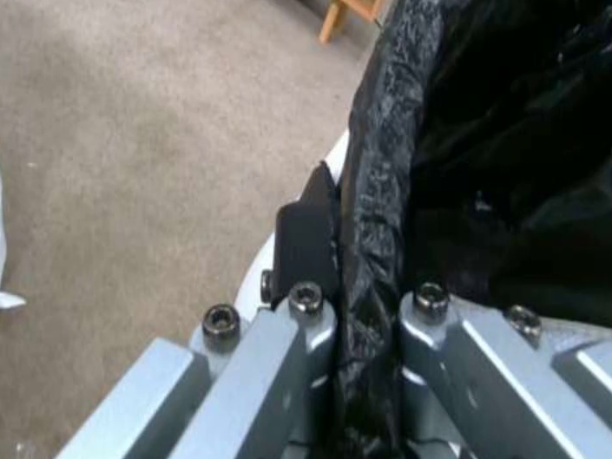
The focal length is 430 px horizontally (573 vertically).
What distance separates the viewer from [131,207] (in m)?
0.752

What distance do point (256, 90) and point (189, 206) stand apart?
42.2cm

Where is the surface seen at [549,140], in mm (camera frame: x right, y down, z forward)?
(112, -31, 194)

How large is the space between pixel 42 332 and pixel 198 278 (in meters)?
0.236

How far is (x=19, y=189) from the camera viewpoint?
26.60 inches

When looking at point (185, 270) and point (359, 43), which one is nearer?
point (185, 270)

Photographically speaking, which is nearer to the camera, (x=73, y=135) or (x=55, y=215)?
(x=55, y=215)

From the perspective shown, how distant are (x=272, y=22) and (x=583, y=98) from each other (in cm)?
135.1

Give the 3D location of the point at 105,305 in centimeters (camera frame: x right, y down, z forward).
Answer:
(-29.8, 8.5, 63.4)

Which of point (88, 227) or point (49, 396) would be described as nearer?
point (49, 396)

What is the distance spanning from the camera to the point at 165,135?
891mm

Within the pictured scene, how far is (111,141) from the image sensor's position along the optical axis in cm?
81.7

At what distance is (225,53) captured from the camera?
1183 millimetres

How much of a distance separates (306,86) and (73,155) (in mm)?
701

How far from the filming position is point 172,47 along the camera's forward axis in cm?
108.8

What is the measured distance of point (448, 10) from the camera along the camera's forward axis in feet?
0.362

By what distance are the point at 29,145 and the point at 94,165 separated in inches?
4.21

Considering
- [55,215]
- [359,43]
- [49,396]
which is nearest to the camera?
[49,396]

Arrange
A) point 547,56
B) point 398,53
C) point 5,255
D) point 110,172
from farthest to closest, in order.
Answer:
point 110,172, point 5,255, point 547,56, point 398,53

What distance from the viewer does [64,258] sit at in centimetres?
64.7

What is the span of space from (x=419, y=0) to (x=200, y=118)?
920mm

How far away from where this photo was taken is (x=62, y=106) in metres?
0.813

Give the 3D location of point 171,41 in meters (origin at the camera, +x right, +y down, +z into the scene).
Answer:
(-0.356, -0.374, 1.100)
